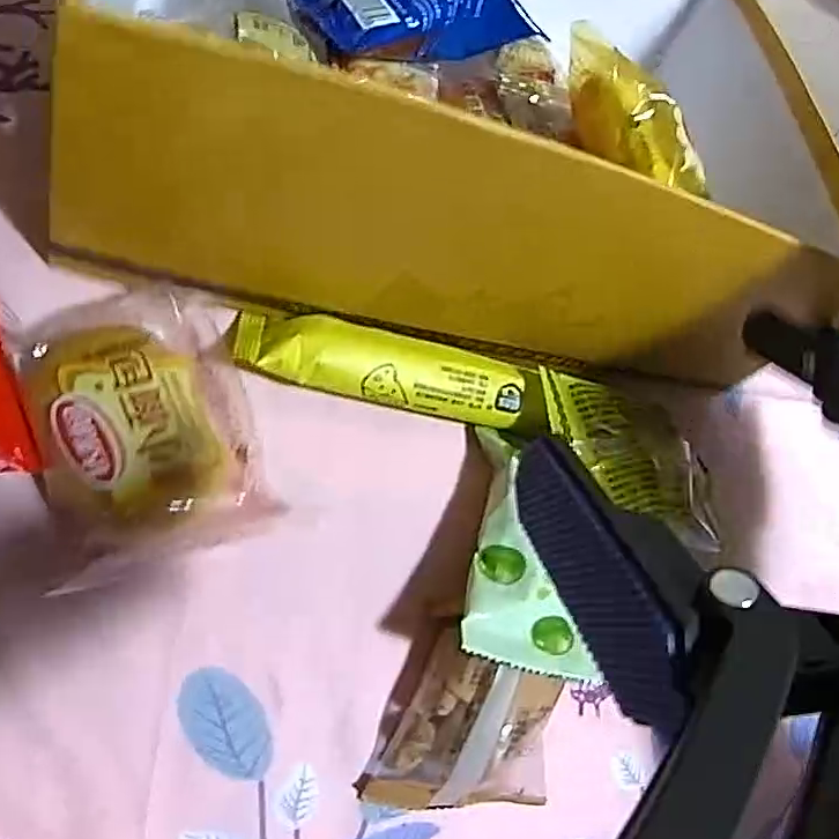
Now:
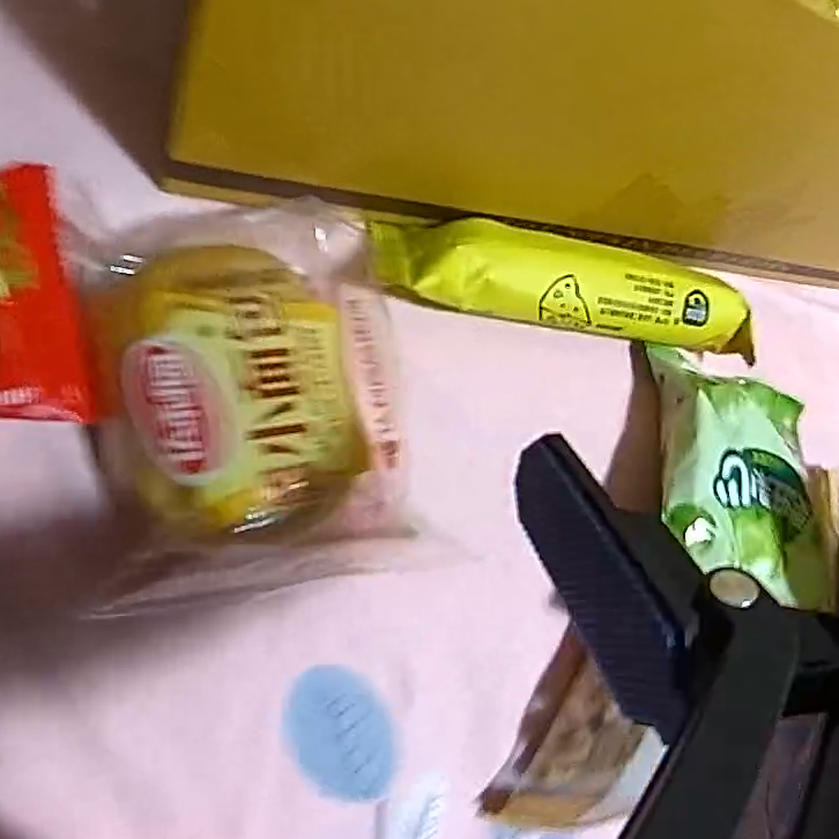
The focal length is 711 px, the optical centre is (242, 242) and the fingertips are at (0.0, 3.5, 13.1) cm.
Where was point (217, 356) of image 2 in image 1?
[110, 401]
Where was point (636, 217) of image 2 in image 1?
[460, 322]
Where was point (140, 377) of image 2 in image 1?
[60, 424]
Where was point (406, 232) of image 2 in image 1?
[265, 324]
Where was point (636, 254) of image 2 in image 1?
[458, 351]
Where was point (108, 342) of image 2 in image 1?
[37, 409]
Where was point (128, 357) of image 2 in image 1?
[51, 413]
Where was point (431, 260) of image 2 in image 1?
[274, 344]
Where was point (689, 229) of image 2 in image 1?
[510, 333]
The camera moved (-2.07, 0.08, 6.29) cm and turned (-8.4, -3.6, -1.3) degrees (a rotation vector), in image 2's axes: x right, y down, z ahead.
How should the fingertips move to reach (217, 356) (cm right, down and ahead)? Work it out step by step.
Same point in image 1: (110, 401)
Lens distortion: too large to triangulate
Depth ≈ 13.9 cm
Right of the camera = (x - centre x) · depth / focal length = (217 - 242) · 13.9 / 711 = -0.5 cm
Down from the camera = (y - centre y) · depth / focal length = (356 - 242) · 13.9 / 711 = 2.2 cm
Offset = (right, down, depth) - fingertips = (-0.5, 2.2, 13.9) - (0.0, 3.5, 13.1) = (-0.5, -1.3, 0.8) cm
Between the fingers? maybe
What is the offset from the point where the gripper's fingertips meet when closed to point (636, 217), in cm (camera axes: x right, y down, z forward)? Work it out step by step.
Same point in image 1: (460, 322)
Lens distortion: too large to triangulate
Depth ≈ 17.8 cm
Right of the camera ≈ 11.1 cm
Down from the camera ≈ -0.7 cm
Offset = (right, down, depth) - fingertips = (11.1, -0.7, 17.8) - (0.0, 3.5, 13.1) = (11.1, -4.2, 4.7) cm
Between the fingers? no
